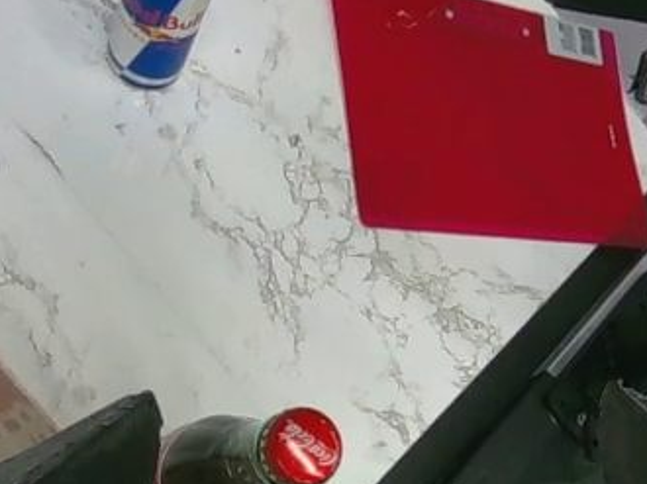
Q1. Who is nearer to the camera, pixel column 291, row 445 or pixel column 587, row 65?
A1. pixel column 291, row 445

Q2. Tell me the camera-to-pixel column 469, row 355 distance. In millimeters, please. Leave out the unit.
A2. 584

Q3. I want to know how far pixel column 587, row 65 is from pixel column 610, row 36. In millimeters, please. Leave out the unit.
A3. 59

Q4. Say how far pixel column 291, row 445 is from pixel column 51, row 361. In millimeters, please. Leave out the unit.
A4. 266

